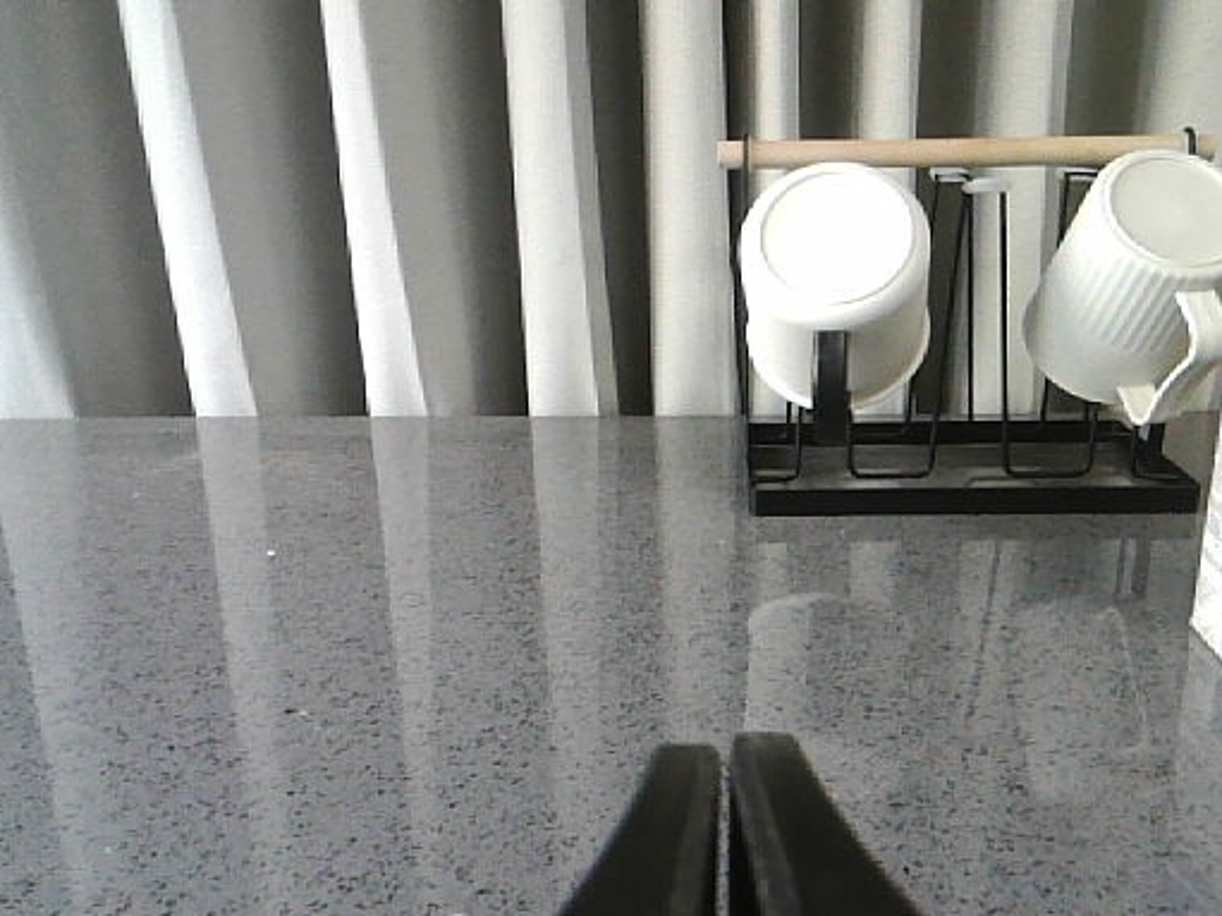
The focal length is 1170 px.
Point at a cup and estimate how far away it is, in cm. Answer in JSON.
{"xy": [1127, 324], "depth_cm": 53.8}
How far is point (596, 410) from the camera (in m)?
0.779
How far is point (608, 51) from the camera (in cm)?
72.0
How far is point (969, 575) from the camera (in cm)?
52.1
